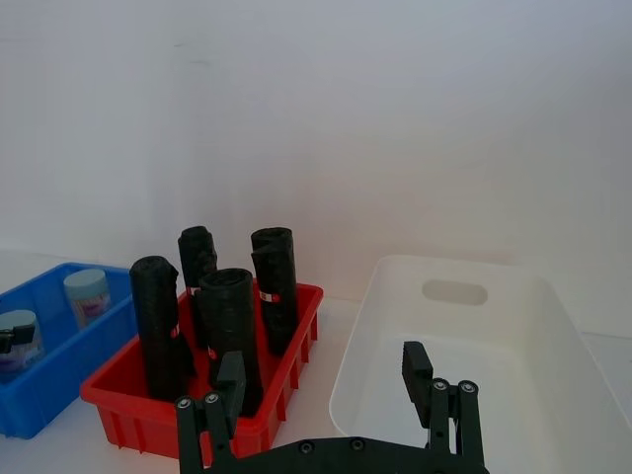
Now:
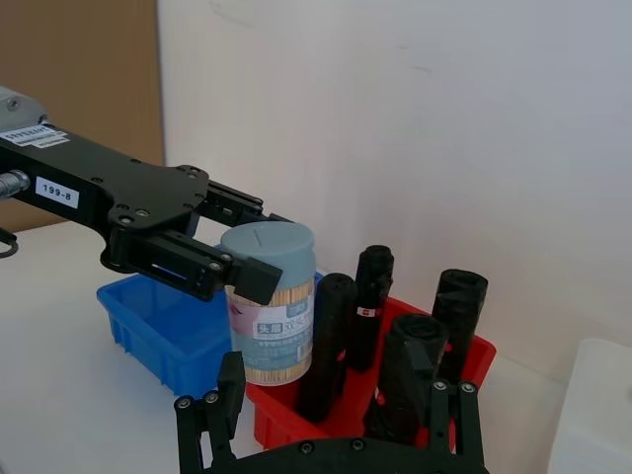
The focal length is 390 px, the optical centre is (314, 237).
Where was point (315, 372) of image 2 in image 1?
[155, 355]
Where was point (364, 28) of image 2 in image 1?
[140, 31]
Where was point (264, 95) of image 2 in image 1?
[58, 113]
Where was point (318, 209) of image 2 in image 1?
[148, 216]
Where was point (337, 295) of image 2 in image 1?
[147, 274]
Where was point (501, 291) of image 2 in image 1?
[323, 244]
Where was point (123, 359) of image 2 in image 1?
out of view
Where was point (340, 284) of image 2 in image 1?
[150, 265]
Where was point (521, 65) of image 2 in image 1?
[280, 47]
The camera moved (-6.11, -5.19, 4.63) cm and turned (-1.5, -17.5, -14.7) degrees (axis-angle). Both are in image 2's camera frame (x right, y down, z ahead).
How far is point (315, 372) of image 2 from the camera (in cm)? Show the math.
Match in image 1: (155, 355)
Lens distortion: small
Corrected for the turn = (155, 355) rotated by (1.5, 17.5, 14.7) degrees = (261, 309)
Disparity in y = 309 - 372 = -63 px
Pixels from centre = 309 - 237 = 72 px
Depth = (focal length * move down - pixels from centre * move ahead) / disparity = (390 * (-5.19) - 72 * 4.63) / (-63) = (-2024.1 - 333.36) / (-63) = -2357.46 / (-63) = 37.4 cm
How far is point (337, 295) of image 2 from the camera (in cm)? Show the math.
Match in image 1: (147, 274)
Lens distortion: small
Corrected for the turn = (147, 274) rotated by (1.5, 17.5, 14.7) degrees = (272, 236)
Disparity in x = 272 - 337 = -65 px
Pixels from centre = 272 - 314 = -42 px
Depth = (focal length * move right - pixels from centre * move ahead) / disparity = (390 * (-6.11) - (-42) * 4.63) / (-65) = (-2382.9 - (-194.46)) / (-65) = -2188.44 / (-65) = 33.7 cm
